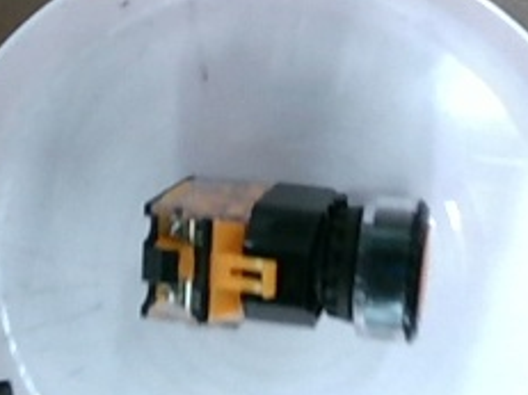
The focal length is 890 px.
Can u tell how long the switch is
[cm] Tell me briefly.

Roughly 6.6 centimeters at its longest.

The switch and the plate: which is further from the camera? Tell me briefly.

It's the plate.

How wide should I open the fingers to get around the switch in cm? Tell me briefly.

About 3.5 centimeters across.

